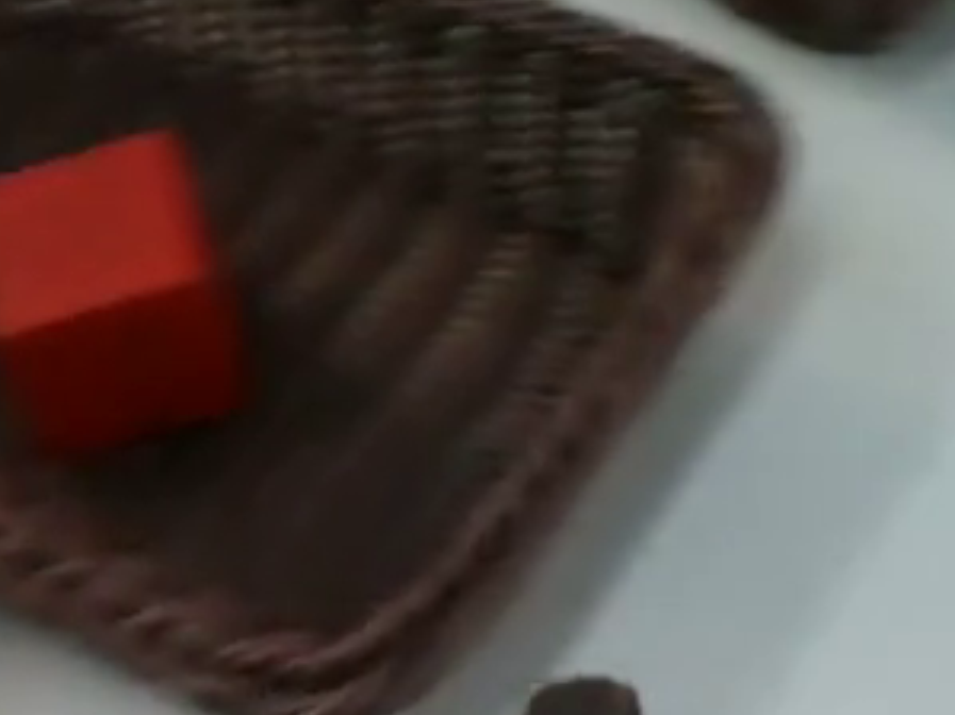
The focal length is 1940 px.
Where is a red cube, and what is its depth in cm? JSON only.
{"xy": [106, 317], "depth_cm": 43.8}
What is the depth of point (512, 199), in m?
0.52
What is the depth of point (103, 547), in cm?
40.5
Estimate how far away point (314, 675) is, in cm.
37.4
